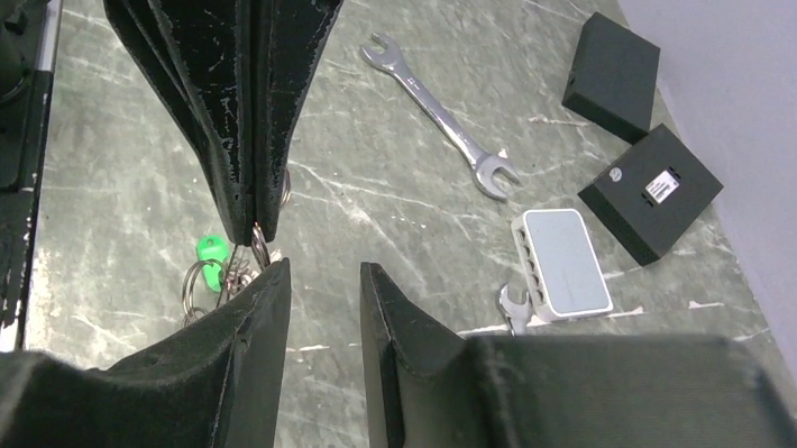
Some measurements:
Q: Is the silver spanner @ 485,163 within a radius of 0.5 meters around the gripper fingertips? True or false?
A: true
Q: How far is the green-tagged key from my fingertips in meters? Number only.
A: 0.263
